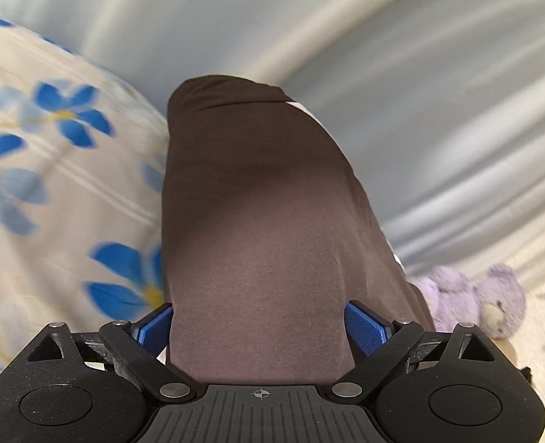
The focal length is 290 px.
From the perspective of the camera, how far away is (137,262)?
201 mm

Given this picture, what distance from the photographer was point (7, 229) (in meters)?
0.130

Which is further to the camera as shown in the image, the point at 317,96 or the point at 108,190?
the point at 317,96

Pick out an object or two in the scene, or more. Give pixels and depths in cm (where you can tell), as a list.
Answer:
- pale blue curtain (396,75): 35.4 cm
- brown garment (260,231)
- purple teddy bear (490,303): 51.0 cm
- bed (26,219): 14.5 cm

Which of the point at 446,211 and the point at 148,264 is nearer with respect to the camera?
the point at 148,264

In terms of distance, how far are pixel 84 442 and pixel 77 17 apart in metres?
0.442

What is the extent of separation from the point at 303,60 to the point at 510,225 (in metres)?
0.667

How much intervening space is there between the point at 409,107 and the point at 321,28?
198 mm

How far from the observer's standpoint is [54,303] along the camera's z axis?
13.6cm

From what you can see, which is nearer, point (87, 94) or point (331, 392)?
point (331, 392)

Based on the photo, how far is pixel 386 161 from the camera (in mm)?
481

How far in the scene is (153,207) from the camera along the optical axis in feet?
0.794

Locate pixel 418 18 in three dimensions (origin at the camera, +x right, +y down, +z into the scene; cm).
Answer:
(19.6, -27.0, 28.2)

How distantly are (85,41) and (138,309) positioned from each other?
0.355 meters

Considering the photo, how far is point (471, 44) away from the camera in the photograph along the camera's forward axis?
0.295 meters

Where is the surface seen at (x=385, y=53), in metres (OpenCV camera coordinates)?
(0.155, -0.230, 0.330)

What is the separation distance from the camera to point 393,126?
423 mm

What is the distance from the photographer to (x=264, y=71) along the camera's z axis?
1.067 feet
